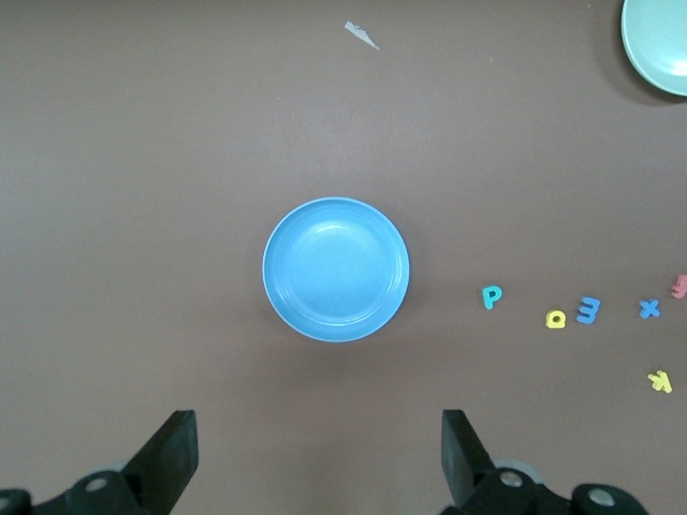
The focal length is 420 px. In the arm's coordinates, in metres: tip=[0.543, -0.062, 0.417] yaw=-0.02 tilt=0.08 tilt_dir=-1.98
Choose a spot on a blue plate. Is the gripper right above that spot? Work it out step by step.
Blue plate: at (335, 262)
Where the gripper would land: (348, 258)
Gap right in the image ≈ -0.019 m
Gap up in the image ≈ -0.005 m
Image right, in the arm's axes = (cos(yaw), sin(yaw)) = (cos(-0.02), sin(-0.02)) = (1.000, -0.020)
Image up, in the arm's axes = (-sin(yaw), cos(yaw)) = (0.020, 1.000)
Move = gap right × image right + gap up × image up = -0.019 × (1.000, -0.020) + (-0.005) × (0.020, 1.000) = (-0.019, -0.005) m
Target = tip + move = (0.543, -0.062) + (-0.019, -0.005) = (0.524, -0.067) m
Distance to move = √((-0.019)² + (-0.005)²) = 0.01965 m
Lined up (within 0.02 m)? 0.01965 < 0.02, so yes
